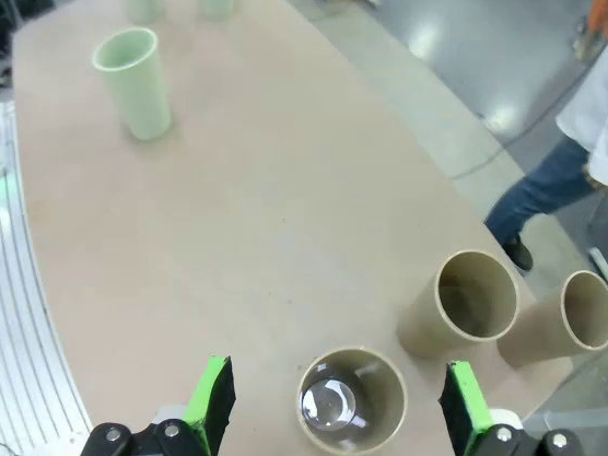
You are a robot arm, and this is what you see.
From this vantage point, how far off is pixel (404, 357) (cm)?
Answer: 45.1 centimetres
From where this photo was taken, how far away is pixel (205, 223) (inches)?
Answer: 20.1 inches
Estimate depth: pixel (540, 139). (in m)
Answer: 1.848 metres
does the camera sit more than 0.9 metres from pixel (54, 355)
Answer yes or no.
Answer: no
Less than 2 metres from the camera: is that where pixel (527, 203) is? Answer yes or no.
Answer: yes
